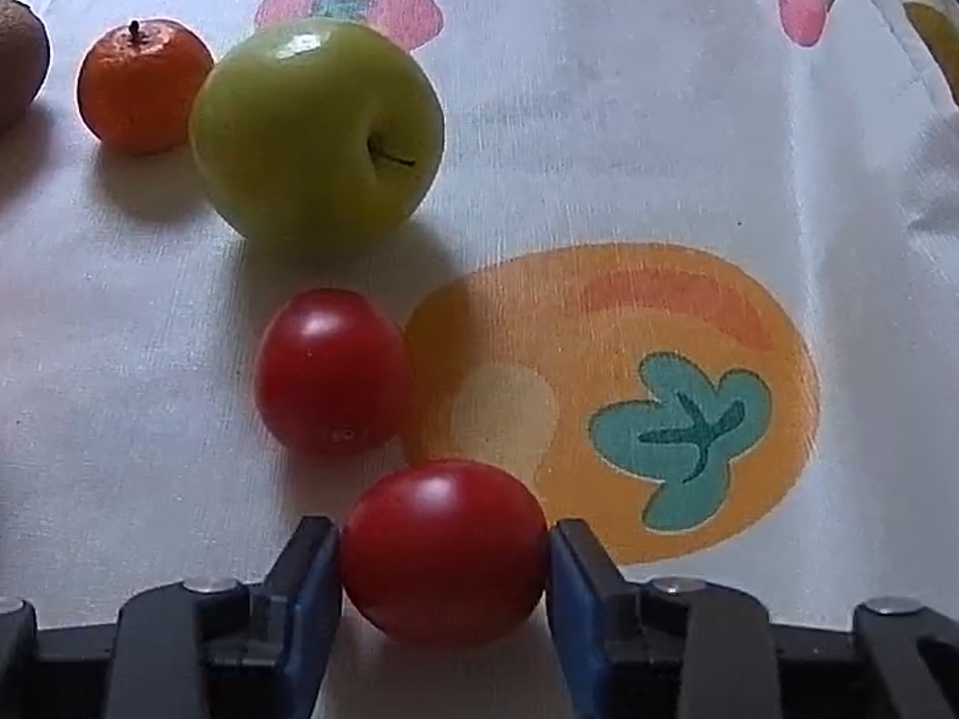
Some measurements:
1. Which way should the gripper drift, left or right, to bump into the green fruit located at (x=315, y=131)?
Left.
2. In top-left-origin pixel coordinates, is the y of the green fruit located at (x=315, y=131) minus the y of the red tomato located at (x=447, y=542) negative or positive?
Negative.
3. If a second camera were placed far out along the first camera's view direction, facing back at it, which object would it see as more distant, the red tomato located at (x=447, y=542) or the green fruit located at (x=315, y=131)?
The red tomato.
